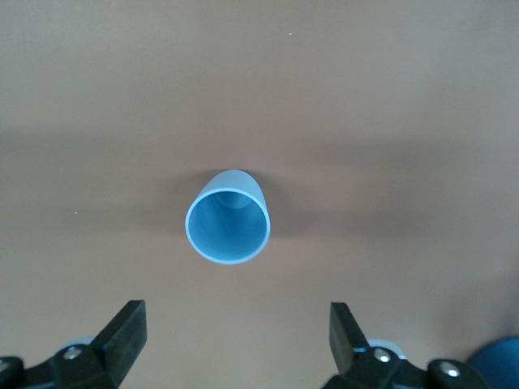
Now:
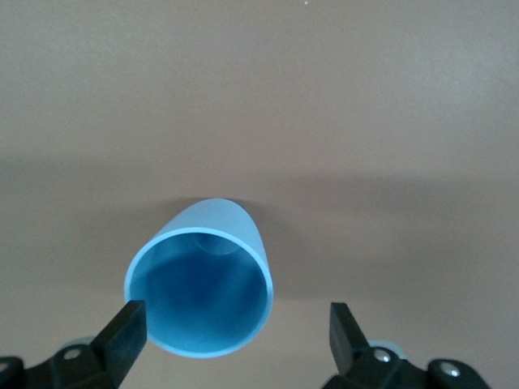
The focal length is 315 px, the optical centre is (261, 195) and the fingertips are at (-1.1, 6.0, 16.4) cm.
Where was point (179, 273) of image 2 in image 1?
[212, 220]
